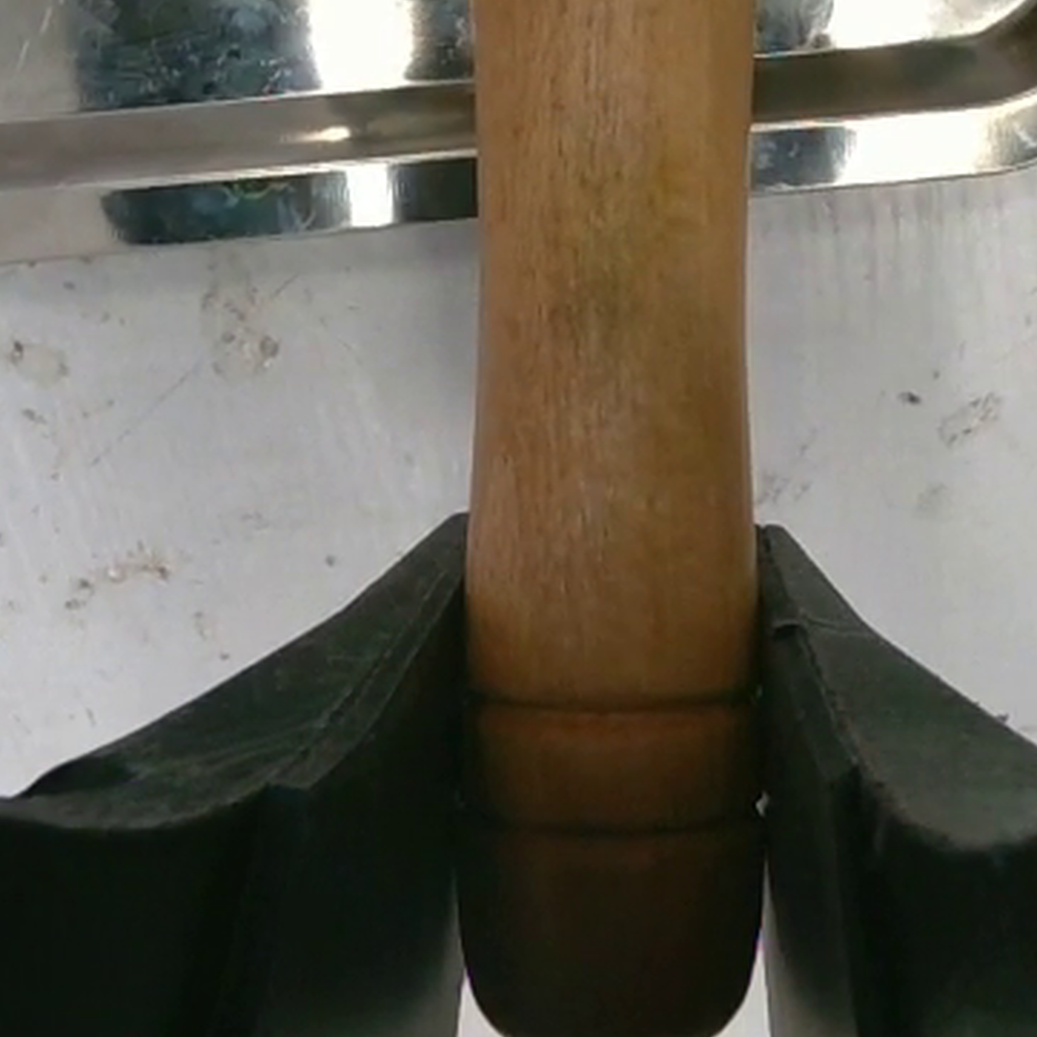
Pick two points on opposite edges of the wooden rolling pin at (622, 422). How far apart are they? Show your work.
True size ≈ 2.6 cm
Opposite edges: (476, 420), (746, 424)
Size in pixels = sqrt((746 - 476)^2 + (424 - 420)^2) = 270 px
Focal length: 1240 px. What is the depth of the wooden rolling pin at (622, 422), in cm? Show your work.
Depth = focal length * true size / size in pixels = 1240 * 2.6 / 270 = 11.9 cm
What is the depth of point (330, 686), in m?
0.092
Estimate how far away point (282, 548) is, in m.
0.211
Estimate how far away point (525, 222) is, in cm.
11.8
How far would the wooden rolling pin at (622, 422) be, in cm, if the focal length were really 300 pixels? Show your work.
Depth = focal length * true size / size in pixels = 300 * 2.6 / 270 = 2.9 cm
